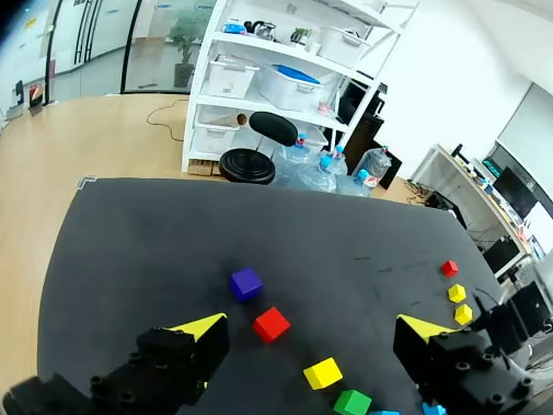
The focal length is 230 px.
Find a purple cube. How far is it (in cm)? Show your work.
Position in the image: (245, 284)
Endpoints: (239, 270), (252, 297)
Apparent size = sqrt((252 - 239)^2 + (297 - 270)^2) = 30 px
Physical size ≈ 3.7 cm
Depth = focal length * physical size / apparent size = 230 * 3.7 / 30 = 28.4 cm
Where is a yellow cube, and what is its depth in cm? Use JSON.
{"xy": [323, 373], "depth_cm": 22.8}
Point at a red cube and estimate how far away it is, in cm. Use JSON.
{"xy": [272, 324], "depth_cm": 24.8}
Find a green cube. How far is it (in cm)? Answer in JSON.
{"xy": [352, 404], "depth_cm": 21.1}
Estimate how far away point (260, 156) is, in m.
1.22
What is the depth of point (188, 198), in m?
0.35
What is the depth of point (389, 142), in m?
2.33
